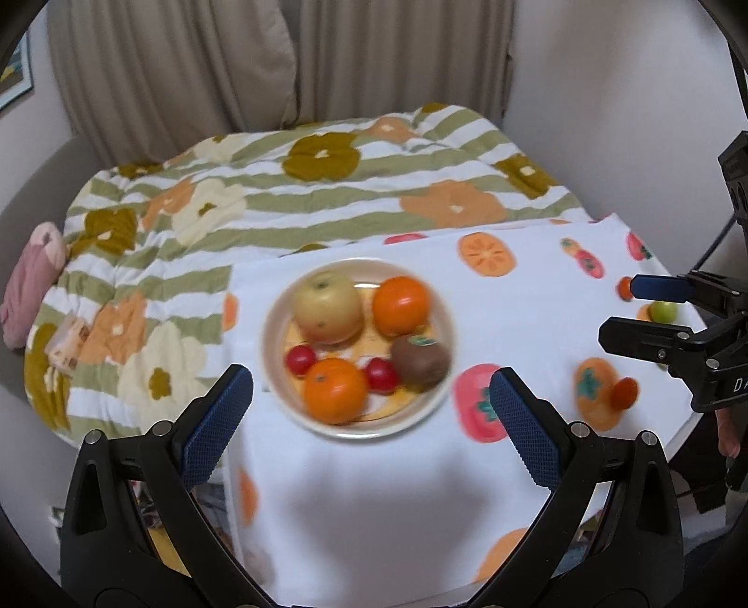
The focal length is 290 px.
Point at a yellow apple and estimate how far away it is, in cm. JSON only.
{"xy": [327, 307], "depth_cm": 25.8}
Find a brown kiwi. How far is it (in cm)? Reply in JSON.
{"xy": [420, 359], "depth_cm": 23.6}
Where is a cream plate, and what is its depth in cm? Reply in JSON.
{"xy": [276, 300], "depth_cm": 29.8}
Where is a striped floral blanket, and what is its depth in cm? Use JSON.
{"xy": [281, 197], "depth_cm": 76.0}
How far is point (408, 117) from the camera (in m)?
1.129
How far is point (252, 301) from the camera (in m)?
0.340
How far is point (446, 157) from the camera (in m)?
0.823
